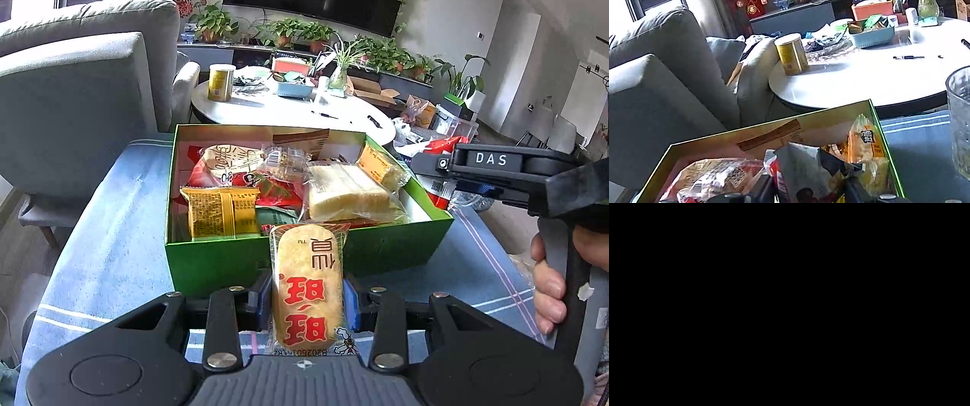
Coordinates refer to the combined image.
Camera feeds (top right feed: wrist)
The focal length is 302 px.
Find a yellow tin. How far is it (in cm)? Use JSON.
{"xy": [791, 54], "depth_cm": 92.6}
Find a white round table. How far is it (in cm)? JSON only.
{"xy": [887, 72], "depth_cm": 77.5}
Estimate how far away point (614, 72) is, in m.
0.50
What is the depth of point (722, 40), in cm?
83.9
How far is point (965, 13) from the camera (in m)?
1.82
